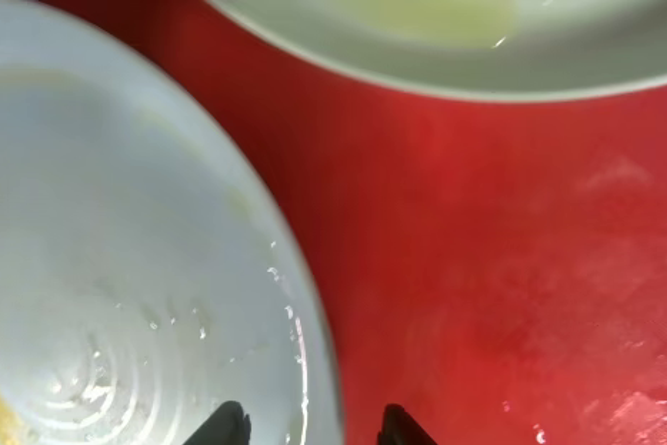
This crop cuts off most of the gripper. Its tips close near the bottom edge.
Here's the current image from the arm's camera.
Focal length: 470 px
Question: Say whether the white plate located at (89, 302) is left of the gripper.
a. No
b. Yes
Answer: b

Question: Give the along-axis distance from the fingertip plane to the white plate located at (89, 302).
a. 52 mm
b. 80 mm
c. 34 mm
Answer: c

